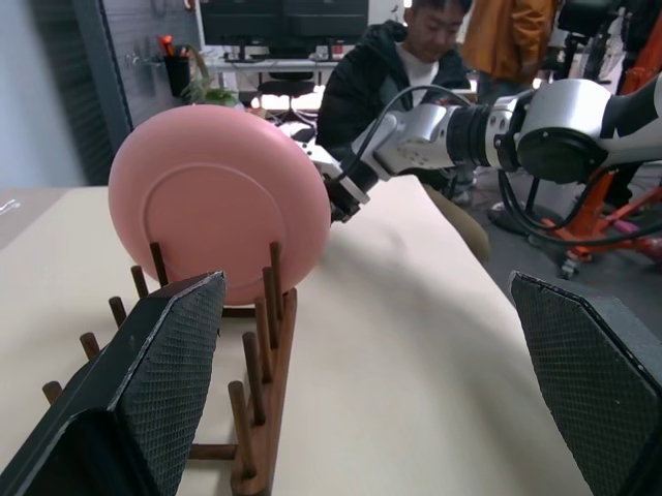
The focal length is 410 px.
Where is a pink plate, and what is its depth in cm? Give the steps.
Position in the image: (210, 183)
Endpoints: (114, 163), (325, 241)
Span in pixels = √((325 − 114)² + (241 − 163)²) = 225 px
Physical span ≈ 18.0 cm
Distance = focal length × physical span / span in pixels = 410 × 18.0 / 225 = 32.8 cm
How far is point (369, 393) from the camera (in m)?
0.32
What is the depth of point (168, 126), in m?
0.29
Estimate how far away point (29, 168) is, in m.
0.89
